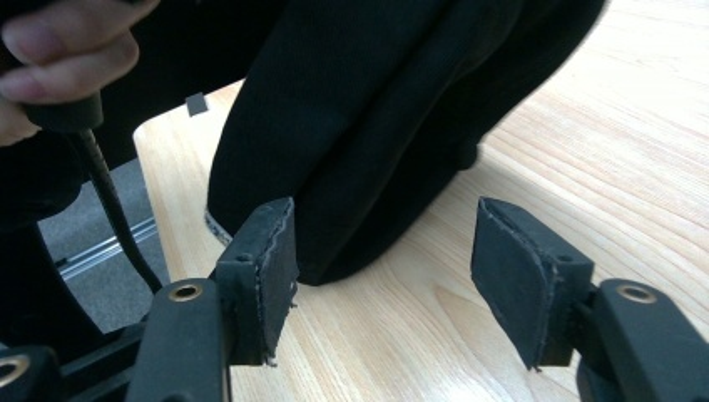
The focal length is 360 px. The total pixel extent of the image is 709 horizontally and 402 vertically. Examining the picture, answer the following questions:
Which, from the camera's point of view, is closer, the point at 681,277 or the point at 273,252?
the point at 273,252

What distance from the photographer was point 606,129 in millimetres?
258

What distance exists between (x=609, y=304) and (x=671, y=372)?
0.01 meters

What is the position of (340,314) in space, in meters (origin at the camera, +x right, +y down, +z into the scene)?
(-0.007, 0.061, 0.195)

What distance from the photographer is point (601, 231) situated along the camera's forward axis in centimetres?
20.1

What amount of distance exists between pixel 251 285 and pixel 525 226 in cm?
6.1

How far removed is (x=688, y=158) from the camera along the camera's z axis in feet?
0.74

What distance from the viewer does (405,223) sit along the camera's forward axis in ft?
0.74

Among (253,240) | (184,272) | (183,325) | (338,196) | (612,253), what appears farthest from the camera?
(184,272)

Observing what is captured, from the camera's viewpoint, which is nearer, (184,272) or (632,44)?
(184,272)

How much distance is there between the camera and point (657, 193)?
21.2 cm

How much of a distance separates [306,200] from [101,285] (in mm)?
1292

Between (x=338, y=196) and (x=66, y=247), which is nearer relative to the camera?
(x=338, y=196)

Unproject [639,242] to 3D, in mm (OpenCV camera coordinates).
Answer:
(153, 22, 192)

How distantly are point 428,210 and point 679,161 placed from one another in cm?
15.9

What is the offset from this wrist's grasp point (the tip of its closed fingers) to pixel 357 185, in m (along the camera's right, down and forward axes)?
(-0.007, -0.013, 0.047)

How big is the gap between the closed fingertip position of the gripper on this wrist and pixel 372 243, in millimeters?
107

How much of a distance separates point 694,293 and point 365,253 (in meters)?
0.16

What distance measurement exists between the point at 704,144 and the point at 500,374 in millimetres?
208

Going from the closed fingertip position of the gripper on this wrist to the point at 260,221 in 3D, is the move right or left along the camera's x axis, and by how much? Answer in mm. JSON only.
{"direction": "left", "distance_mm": 32}

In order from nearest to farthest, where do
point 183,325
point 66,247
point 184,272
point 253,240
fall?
point 183,325, point 253,240, point 184,272, point 66,247

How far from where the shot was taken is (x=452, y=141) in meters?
0.23

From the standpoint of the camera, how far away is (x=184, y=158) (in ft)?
1.11

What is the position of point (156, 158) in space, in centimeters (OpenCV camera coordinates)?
(-18.9, -4.0, 34.6)

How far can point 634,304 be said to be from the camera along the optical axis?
0.205 ft

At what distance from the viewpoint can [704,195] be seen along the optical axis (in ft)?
0.68

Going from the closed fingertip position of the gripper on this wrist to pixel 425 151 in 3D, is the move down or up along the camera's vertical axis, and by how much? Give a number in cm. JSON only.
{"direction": "up", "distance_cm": 3.9}
